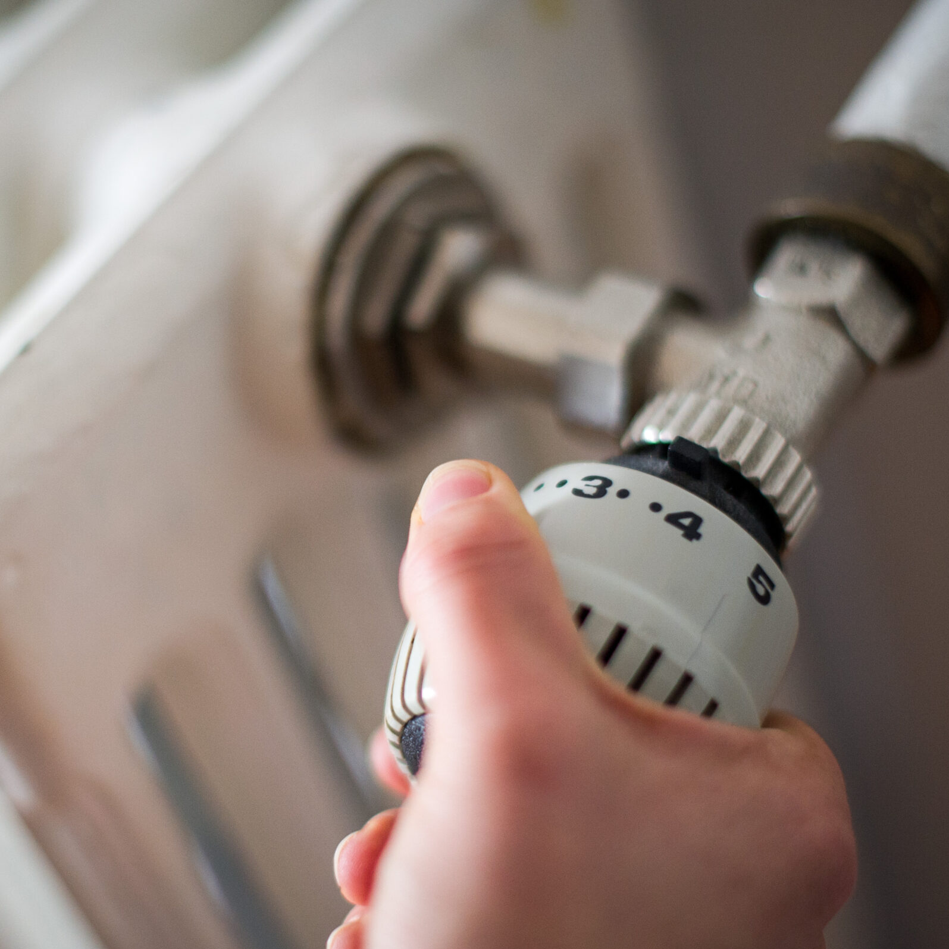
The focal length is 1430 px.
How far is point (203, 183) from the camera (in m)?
0.312
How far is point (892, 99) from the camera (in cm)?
29.6
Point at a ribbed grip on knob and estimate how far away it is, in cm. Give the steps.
Position in the image: (734, 448)
Endpoints: (652, 400), (818, 498)
Size in the image = sqrt((818 - 652)^2 + (498 - 400)^2) = 193 px
Physical size: about 3.1 cm
Distance from the camera = focal length * physical size / size in the image = 1430 * 3.1 / 193 = 23.0 cm
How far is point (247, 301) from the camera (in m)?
0.315
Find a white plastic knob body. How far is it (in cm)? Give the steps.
Position in the image: (647, 596)
Endpoints: (409, 623), (794, 599)
Size in the image = sqrt((794 - 409)^2 + (623 - 599)^2) = 386 px
Physical size: about 5.6 cm
Distance from the camera = focal length * physical size / size in the image = 1430 * 5.6 / 386 = 20.7 cm
